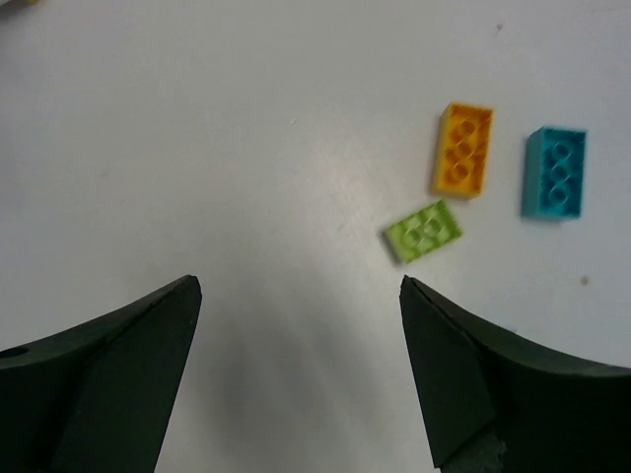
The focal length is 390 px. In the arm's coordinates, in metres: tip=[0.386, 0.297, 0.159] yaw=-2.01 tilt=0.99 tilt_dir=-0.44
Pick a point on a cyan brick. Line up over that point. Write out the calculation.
Cyan brick: at (555, 171)
Spot straight below the gripper: (307, 284)
Error right in the picture ≈ 0.177 m
Error up in the picture ≈ 0.082 m
Picture right, in the arm's axes = (cos(yaw), sin(yaw)) = (cos(-2.01), sin(-2.01)) = (-0.425, -0.905)
Picture up, in the arm's axes = (-sin(yaw), cos(yaw)) = (0.905, -0.425)
Move = error right · picture right + error up · picture up = 0.177 · (-0.425, -0.905) + 0.082 · (0.905, -0.425) = (-0.001, -0.195) m
New position = tip + move = (0.386, 0.297) + (-0.001, -0.195) = (0.385, 0.102) m
Length of the move = √((-0.001)² + (-0.195)²) = 0.195 m
Lined up before moving (within 0.02 m)? 0.195 ≥ 0.02, so no
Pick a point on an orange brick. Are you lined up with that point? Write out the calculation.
Orange brick: at (462, 149)
Spot straight below the gripper: (307, 284)
Error right in the picture ≈ 0.110 m
Error up in the picture ≈ 0.097 m
Picture right, in the arm's axes = (cos(yaw), sin(yaw)) = (cos(-2.01), sin(-2.01)) = (-0.425, -0.905)
Picture up, in the arm's axes = (-sin(yaw), cos(yaw)) = (0.905, -0.425)
Move = error right · picture right + error up · picture up = 0.110 · (-0.425, -0.905) + 0.097 · (0.905, -0.425) = (0.041, -0.141) m
New position = tip + move = (0.386, 0.297) + (0.041, -0.141) = (0.427, 0.156) m
Length of the move = √(0.041² + (-0.141)²) = 0.147 m
Lined up (within 0.02 m)? 0.147 ≥ 0.02, so no
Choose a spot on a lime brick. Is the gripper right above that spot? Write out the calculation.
Lime brick: at (423, 231)
Spot straight below the gripper: (307, 284)
Error right in the picture ≈ 0.081 m
Error up in the picture ≈ 0.038 m
Picture right, in the arm's axes = (cos(yaw), sin(yaw)) = (cos(-2.01), sin(-2.01)) = (-0.425, -0.905)
Picture up, in the arm's axes = (-sin(yaw), cos(yaw)) = (0.905, -0.425)
Move = error right · picture right + error up · picture up = 0.081 · (-0.425, -0.905) + 0.038 · (0.905, -0.425) = (0.000, -0.089) m
New position = tip + move = (0.386, 0.297) + (0.000, -0.089) = (0.386, 0.208) m
Length of the move = √(0.000² + (-0.089)²) = 0.089 m
Lined up (within 0.02 m)? 0.089 ≥ 0.02, so no
